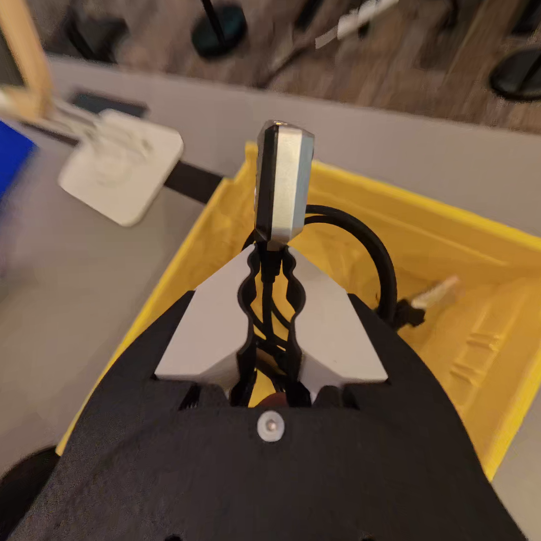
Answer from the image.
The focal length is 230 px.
[request] Tell me how much more distant the yellow bin at 439,248 is than the small silver-and-black HDMI switch at 284,181. Round it.
[reply] 8 centimetres
[request] Tell me how much more distant the blue bin at 11,155 is than point 333,157. Round it.
[reply] 18 centimetres
[request] Tell me how much more distant point 401,286 is than point 396,351. Round it.
[reply] 14 centimetres
[request] Tell me how much more distant point 7,192 is than point 312,487. Round it.
[reply] 43 centimetres
[request] How far away from the viewer does point 138,104 sit? Round it.
[reply] 41 centimetres
[request] Tell me if point 207,197 is nearer to the camera than 60 centimetres.
[reply] Yes
[request] Measure how far the yellow bin at 439,248 and the small silver-and-black HDMI switch at 284,181 are from each other. Round it.
[reply] 13 centimetres
